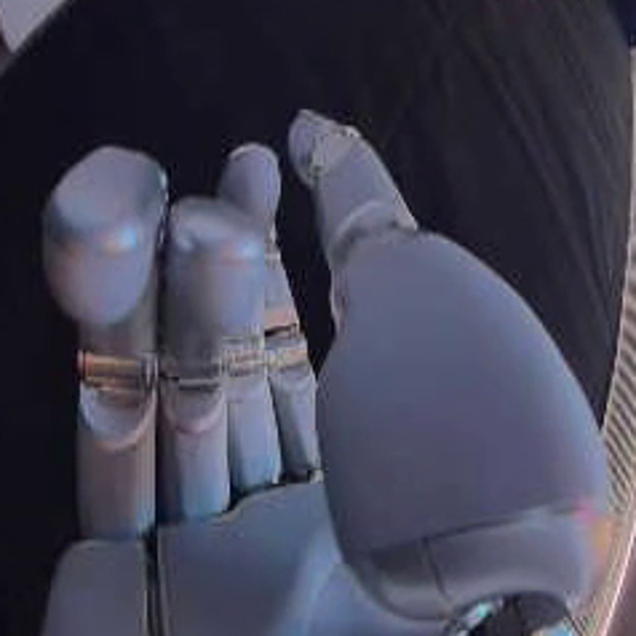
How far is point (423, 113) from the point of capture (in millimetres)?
766

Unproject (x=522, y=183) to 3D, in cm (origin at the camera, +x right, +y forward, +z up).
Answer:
(64.2, 98.1, 33.0)

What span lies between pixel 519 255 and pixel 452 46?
53.0 cm

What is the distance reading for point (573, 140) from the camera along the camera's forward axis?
1189mm

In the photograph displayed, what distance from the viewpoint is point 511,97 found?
95.2cm

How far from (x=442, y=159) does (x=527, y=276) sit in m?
0.46

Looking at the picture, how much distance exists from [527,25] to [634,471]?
5.341 ft

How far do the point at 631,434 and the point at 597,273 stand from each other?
65.0cm

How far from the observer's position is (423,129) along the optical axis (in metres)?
0.77

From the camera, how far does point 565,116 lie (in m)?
1.15

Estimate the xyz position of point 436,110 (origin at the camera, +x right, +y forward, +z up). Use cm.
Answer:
(29.0, 78.6, 40.3)

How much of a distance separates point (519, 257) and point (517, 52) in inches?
23.15

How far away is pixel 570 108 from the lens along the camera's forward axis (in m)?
1.18

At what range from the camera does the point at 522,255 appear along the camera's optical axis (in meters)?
0.99

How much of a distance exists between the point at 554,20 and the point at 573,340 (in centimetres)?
112.8

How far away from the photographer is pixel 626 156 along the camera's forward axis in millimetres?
1630

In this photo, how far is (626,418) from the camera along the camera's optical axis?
1.31 metres

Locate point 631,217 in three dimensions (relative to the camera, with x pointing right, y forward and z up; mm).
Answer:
(1905, 1632, 440)
